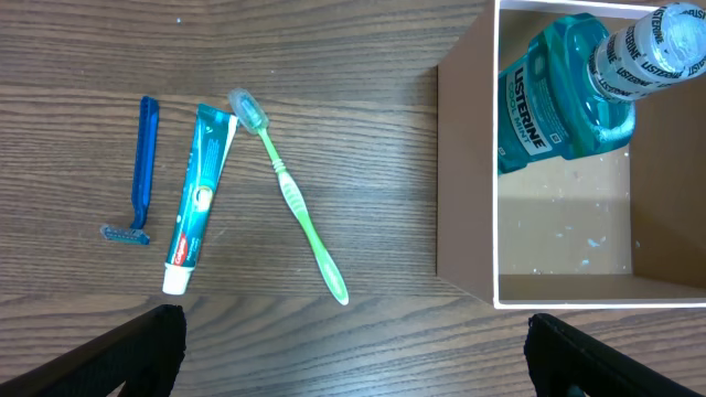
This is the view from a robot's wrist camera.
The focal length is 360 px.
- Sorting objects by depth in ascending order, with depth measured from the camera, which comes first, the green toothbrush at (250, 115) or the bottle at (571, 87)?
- The bottle.
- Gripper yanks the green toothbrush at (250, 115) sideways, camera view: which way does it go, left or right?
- Right.
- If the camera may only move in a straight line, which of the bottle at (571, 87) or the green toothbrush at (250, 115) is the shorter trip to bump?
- The bottle.
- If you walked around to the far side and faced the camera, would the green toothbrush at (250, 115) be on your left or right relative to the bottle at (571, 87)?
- Right.
